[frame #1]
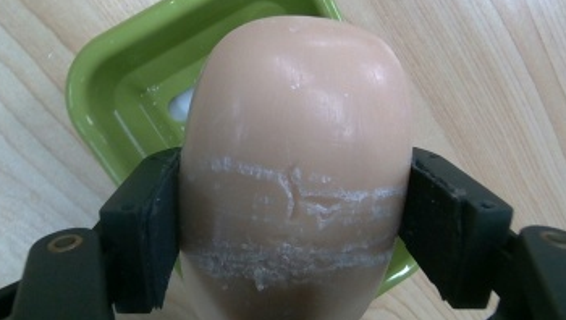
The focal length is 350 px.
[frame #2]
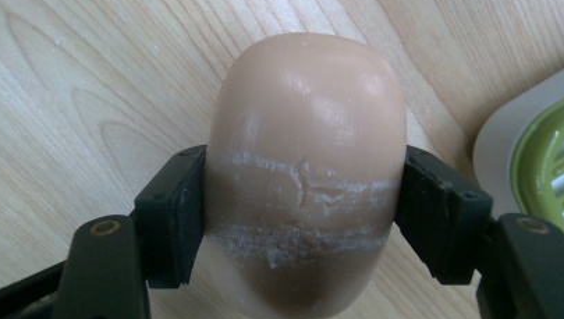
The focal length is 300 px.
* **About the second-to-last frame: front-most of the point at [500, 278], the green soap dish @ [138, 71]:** The point at [500, 278].
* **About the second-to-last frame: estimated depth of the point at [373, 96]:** 8 cm.
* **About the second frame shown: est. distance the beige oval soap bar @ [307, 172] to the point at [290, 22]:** 7 cm.
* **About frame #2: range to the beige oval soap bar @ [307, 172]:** 7 cm.
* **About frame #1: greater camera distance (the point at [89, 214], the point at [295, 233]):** The point at [89, 214].
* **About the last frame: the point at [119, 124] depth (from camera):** 12 cm.
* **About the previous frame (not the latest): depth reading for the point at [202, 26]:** 13 cm.
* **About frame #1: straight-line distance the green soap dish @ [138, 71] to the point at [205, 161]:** 7 cm.
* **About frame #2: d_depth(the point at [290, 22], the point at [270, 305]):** 3 cm.
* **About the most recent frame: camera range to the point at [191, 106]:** 12 cm.
